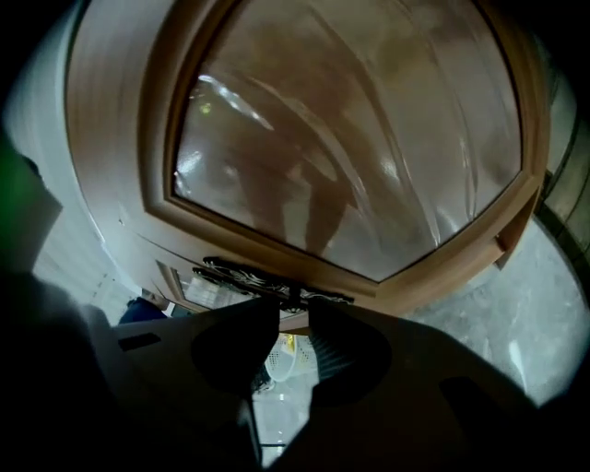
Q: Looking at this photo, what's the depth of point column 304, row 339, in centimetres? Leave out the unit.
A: 42.4
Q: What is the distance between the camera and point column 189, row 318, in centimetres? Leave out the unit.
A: 5.1
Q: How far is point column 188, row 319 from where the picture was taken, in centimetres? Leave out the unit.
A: 5.0
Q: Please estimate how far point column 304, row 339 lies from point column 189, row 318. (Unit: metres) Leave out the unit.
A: 0.510
